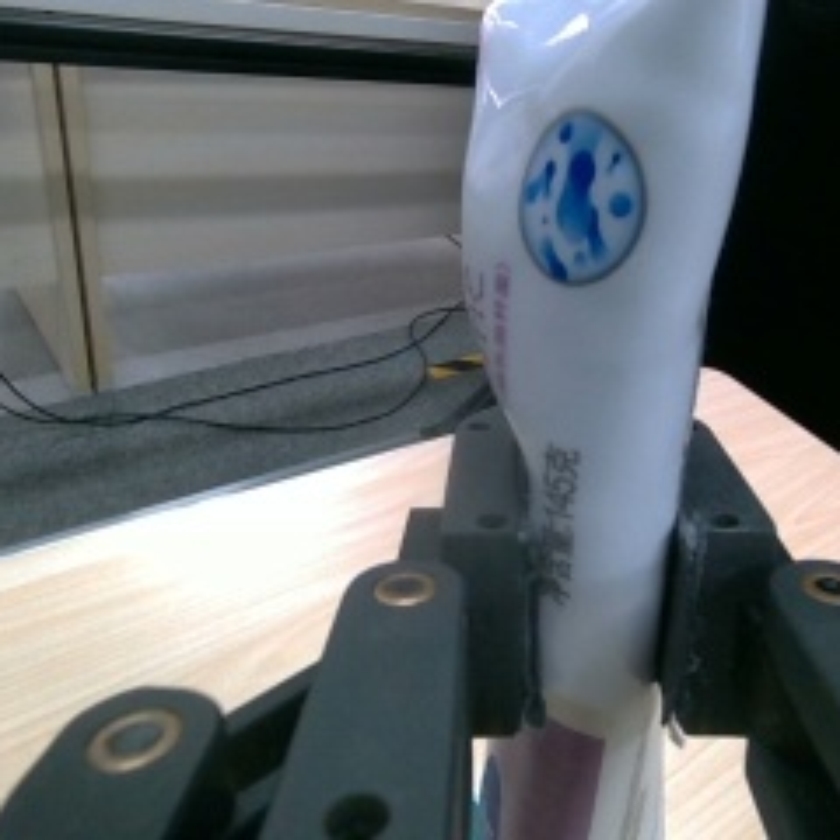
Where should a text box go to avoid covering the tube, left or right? Left
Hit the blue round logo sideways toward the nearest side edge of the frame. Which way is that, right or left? Right
